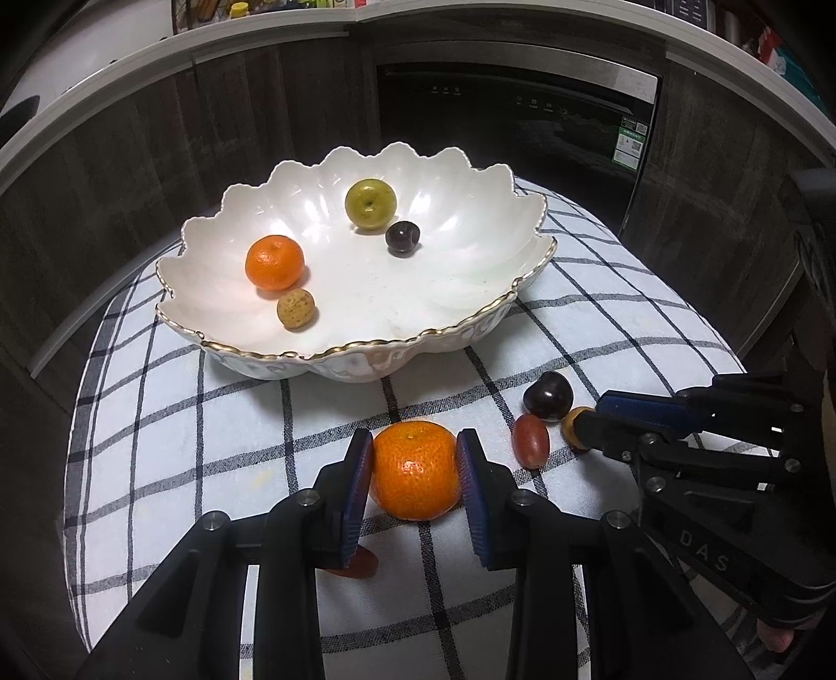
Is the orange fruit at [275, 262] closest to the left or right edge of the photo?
left

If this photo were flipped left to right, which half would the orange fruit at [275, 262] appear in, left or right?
right

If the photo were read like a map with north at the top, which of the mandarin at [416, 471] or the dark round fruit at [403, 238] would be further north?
the dark round fruit

